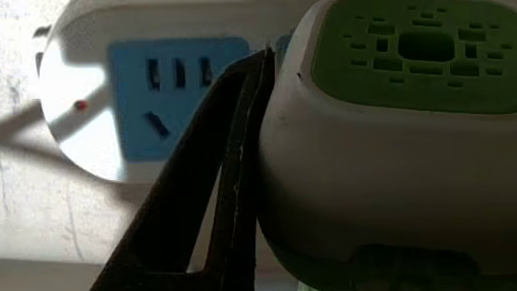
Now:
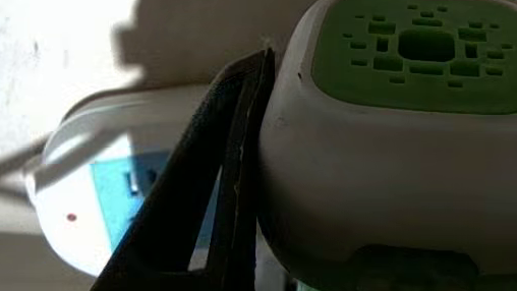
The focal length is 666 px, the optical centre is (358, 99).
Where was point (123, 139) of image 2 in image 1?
hidden
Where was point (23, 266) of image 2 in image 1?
hidden
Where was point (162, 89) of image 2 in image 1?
hidden
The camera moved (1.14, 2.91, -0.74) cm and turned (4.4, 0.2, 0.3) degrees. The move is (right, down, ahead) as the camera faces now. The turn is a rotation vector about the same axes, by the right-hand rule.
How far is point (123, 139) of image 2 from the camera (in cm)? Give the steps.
Same point in image 1: hidden, so can't triangulate
Depth by eye ~ 20.8 cm
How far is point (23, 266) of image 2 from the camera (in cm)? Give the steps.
Same point in image 1: hidden, so can't triangulate
Depth by eye ~ 110.6 cm
